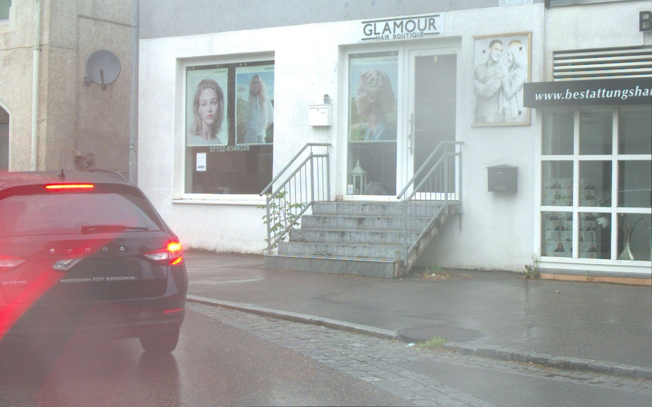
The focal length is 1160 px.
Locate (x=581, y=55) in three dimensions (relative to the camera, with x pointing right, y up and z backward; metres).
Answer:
(3.44, 1.91, -15.54)

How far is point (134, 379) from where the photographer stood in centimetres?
817

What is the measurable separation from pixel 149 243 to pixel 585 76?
347 inches

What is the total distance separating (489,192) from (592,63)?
2.25 meters

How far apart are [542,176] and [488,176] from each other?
82 centimetres

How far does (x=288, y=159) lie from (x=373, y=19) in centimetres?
260

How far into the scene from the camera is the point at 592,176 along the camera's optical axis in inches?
616

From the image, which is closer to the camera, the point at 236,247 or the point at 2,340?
the point at 2,340

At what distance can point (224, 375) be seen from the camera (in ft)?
27.4

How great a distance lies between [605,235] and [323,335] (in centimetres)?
632

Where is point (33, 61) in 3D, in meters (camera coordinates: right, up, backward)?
(-5.54, 2.61, -22.19)

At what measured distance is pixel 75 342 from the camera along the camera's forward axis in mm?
8262

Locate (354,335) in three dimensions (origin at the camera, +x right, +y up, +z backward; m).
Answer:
(0.28, -1.24, -10.69)

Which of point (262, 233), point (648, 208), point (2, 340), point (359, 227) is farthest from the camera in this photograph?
point (262, 233)

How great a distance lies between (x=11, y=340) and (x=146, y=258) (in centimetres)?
109

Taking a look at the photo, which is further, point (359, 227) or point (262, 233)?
point (262, 233)

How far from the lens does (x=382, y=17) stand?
17.3 meters

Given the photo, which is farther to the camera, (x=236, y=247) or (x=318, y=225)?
(x=236, y=247)

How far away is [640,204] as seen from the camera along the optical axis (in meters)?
15.4

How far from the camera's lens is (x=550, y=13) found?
1566 cm

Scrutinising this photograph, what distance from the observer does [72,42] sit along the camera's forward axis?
22.0m

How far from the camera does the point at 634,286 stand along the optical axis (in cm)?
1459

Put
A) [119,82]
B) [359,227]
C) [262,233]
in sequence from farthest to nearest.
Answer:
[119,82] > [262,233] > [359,227]
